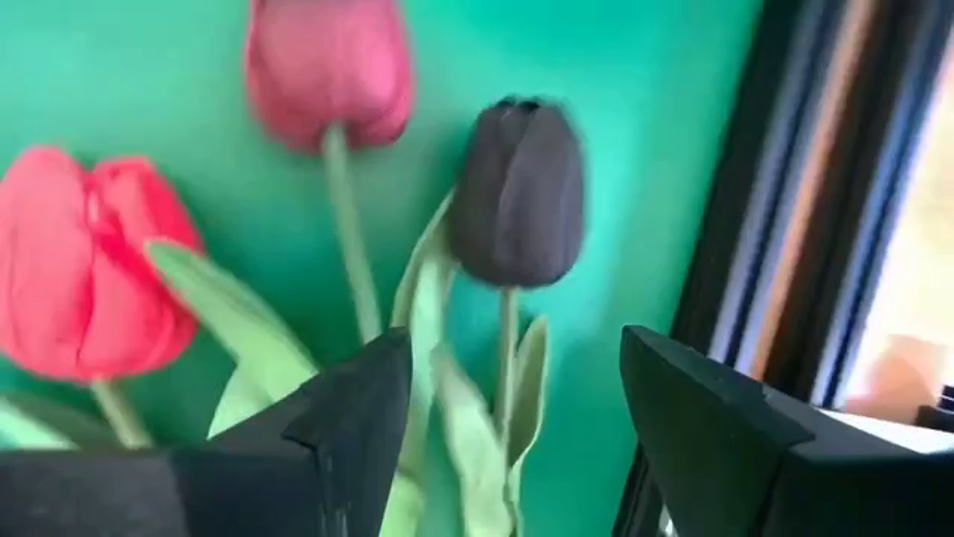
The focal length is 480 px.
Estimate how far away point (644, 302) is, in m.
0.172
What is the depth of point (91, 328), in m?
0.095
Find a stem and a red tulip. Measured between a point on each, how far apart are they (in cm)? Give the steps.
Stem: pixel (333, 143), depth ≈ 11.3 cm
Red tulip: pixel (94, 321), depth ≈ 9.5 cm
Difference across the image ≈ 5.8 cm
Depth difference = 11.3 - 9.5 = 1.8 cm
Total distance = √(difference across the image² + depth difference²) = √(5.8² + 1.8²) = 6.1 cm
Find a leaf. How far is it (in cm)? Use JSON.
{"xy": [246, 327], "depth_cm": 10.5}
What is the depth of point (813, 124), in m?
0.168
